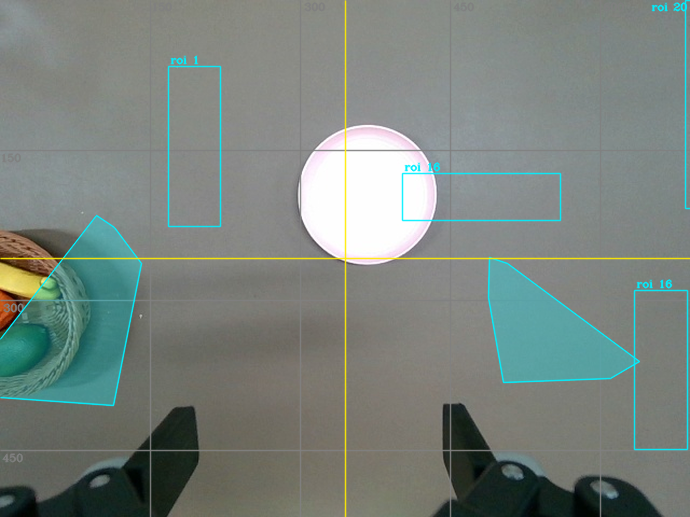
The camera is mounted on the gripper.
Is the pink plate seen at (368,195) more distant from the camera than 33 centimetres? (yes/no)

yes

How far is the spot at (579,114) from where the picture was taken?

about 59 centimetres

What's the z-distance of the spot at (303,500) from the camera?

about 67 centimetres

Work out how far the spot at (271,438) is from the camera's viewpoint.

about 66 centimetres

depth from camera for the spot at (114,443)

about 67 centimetres

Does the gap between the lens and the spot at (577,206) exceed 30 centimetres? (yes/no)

yes

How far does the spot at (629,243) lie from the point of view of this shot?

about 61 centimetres

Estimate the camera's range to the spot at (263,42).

about 59 centimetres

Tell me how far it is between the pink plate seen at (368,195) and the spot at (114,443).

about 57 centimetres

